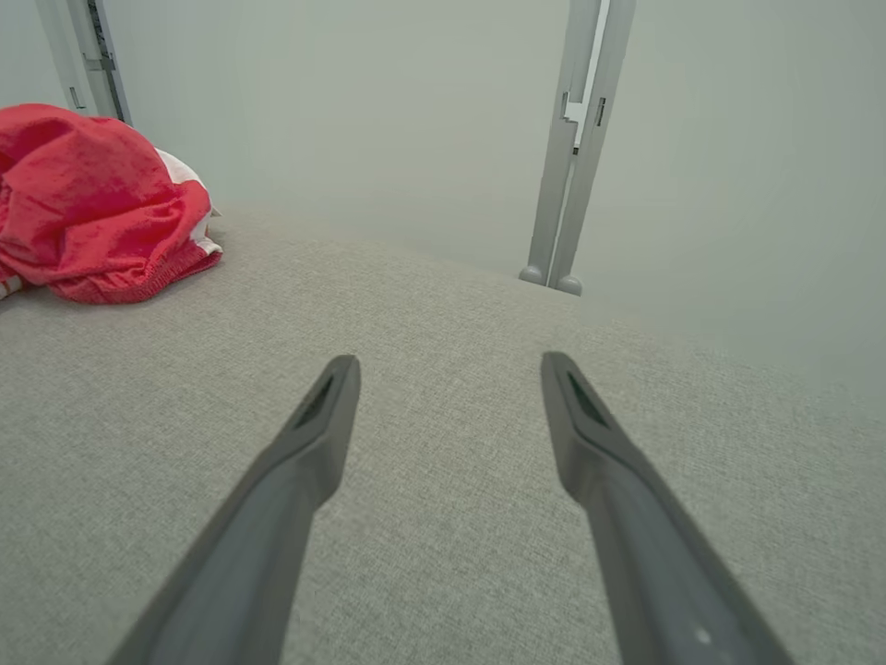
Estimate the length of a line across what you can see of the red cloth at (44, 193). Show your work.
Physical size: about 13.6 cm
Edges: (42, 284), (46, 105)
Size in the image = sqrt((46 - 42)^2 + (284 - 105)^2) = 179 px
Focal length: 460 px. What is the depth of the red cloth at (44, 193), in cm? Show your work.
Distance from the camera = focal length * physical size / size in the image = 460 * 13.6 / 179 = 34.9 cm
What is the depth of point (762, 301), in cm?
62.7
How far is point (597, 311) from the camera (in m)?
0.391
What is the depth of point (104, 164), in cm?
34.7
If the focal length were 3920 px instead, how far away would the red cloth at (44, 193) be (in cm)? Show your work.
Distance from the camera = focal length * physical size / size in the image = 3920 * 13.6 / 179 = 297.8 cm
